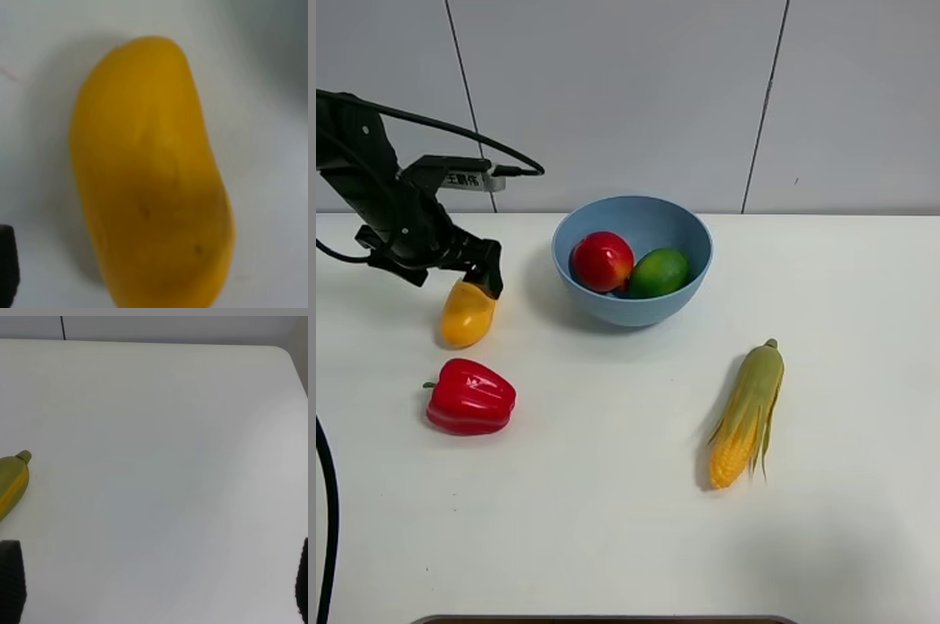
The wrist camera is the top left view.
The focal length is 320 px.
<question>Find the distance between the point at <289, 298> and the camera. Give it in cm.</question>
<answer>20.1 cm</answer>
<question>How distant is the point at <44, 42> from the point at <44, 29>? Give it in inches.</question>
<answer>0.3 in</answer>
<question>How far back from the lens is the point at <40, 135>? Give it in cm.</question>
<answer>18.5 cm</answer>
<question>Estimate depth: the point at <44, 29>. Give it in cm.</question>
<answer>18.2 cm</answer>
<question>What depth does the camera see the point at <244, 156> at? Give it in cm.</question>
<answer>19.1 cm</answer>
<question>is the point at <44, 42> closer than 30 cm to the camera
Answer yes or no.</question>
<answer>yes</answer>
